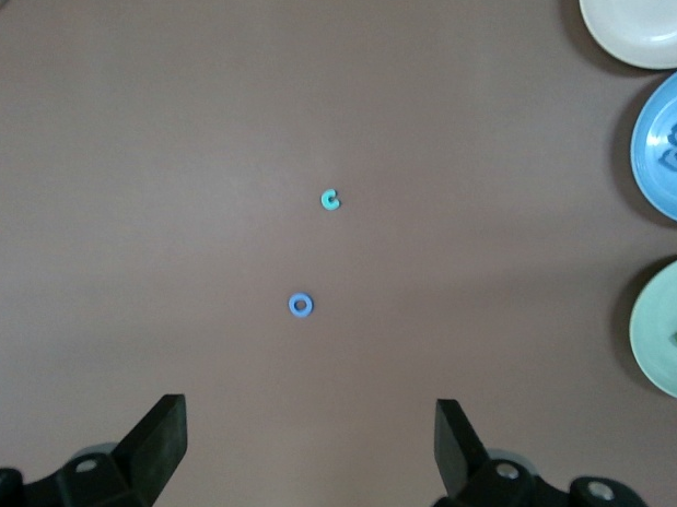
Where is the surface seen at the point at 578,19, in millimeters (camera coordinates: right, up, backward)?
(294, 288, -520)

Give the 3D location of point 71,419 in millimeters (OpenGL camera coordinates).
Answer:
(-422, -262, -660)

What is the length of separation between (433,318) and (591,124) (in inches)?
12.55

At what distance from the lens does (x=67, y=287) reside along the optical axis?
63.4 centimetres

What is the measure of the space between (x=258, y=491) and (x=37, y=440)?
368 mm

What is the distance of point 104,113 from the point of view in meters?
0.597

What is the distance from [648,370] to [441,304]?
273mm

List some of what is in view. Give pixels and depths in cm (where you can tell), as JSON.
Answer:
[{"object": "blue ring-shaped letter", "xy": [300, 306]}, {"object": "teal C-shaped letter", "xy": [331, 199], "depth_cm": 57.5}]

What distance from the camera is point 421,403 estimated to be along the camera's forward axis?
0.598m

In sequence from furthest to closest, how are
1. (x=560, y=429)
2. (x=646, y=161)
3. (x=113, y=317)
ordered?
1. (x=113, y=317)
2. (x=560, y=429)
3. (x=646, y=161)

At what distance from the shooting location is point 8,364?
0.661 metres

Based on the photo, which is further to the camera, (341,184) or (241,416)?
(241,416)

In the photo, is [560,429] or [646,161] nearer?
[646,161]

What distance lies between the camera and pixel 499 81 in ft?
1.763

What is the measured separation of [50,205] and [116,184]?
0.363 ft

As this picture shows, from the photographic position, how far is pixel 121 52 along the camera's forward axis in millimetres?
584

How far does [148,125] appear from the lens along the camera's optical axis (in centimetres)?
59.2

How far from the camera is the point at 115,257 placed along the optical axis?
24.44 inches
